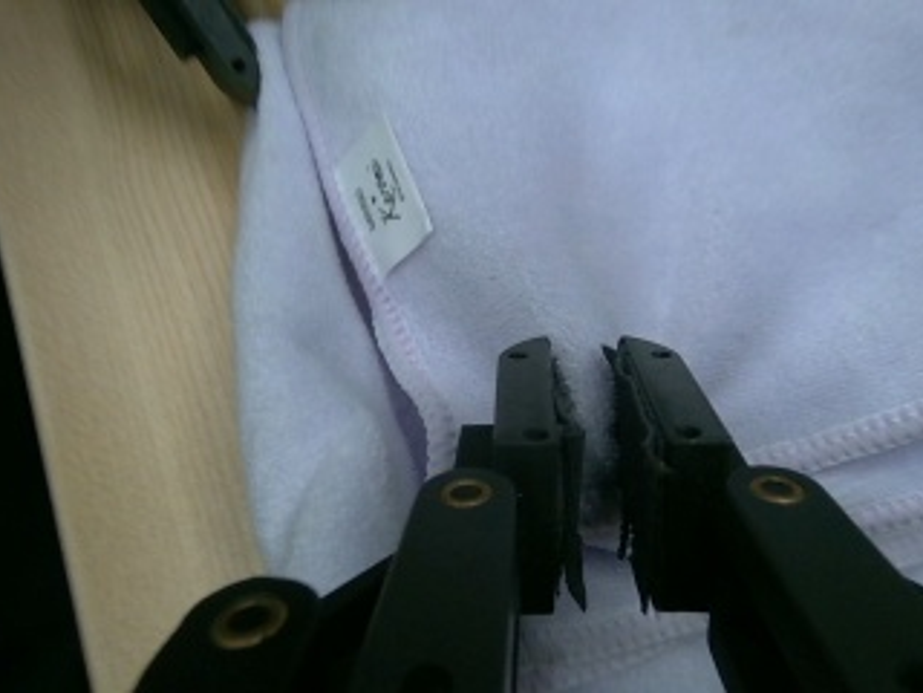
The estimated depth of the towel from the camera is 7.4 inches.
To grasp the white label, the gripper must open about 0.8 inches.
